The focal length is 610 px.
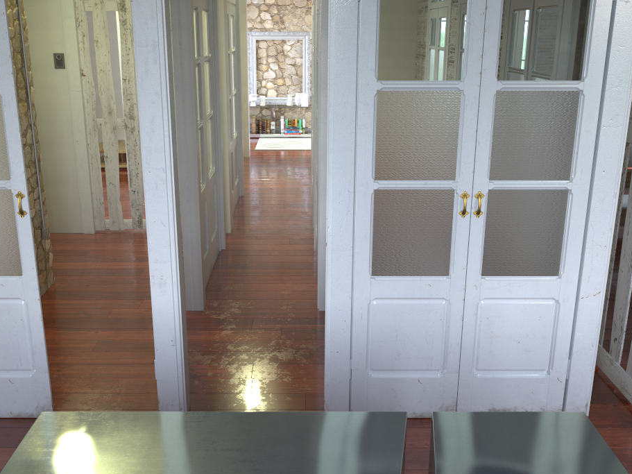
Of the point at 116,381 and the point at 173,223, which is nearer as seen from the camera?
the point at 173,223

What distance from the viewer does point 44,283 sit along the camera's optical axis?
439 cm

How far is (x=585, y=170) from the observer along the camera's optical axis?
8.80ft

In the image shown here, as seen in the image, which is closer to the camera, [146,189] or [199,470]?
[199,470]

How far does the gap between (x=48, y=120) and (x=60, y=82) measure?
1.17 feet

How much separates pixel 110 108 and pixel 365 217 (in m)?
3.48

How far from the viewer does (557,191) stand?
8.95 ft

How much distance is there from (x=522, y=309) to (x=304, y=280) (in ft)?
6.75

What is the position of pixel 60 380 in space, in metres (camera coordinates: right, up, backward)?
(-1.37, -0.77, -3.34)

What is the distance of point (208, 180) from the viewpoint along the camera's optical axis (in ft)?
15.0

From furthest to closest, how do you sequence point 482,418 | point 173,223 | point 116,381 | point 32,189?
point 32,189
point 116,381
point 173,223
point 482,418

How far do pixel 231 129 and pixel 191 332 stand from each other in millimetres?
2790

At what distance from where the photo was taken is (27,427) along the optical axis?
9.70ft

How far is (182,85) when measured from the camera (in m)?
3.67

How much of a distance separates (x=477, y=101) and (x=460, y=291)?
2.84 ft

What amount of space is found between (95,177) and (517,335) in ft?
13.3

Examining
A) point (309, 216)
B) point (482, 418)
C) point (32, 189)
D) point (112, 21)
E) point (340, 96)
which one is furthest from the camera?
point (112, 21)

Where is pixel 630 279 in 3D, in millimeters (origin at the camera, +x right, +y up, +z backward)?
(1578, -209, -3143)

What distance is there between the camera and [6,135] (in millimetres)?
2582

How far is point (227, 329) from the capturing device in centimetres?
391

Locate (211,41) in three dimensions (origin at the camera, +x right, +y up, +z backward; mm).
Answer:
(-811, 1518, -4677)

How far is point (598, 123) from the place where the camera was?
263cm

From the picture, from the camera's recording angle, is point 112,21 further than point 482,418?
Yes
